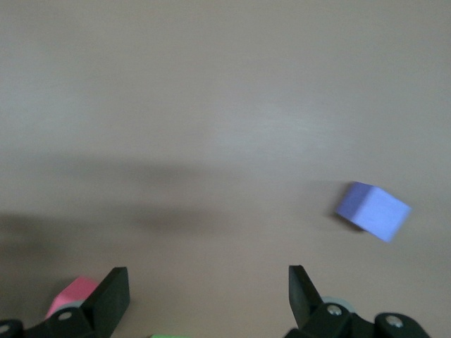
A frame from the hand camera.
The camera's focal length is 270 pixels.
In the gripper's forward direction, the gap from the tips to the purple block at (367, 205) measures 8 in.
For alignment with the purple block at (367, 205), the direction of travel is right.
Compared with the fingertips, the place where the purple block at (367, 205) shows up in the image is higher.
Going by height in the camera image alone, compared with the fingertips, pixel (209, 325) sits lower.
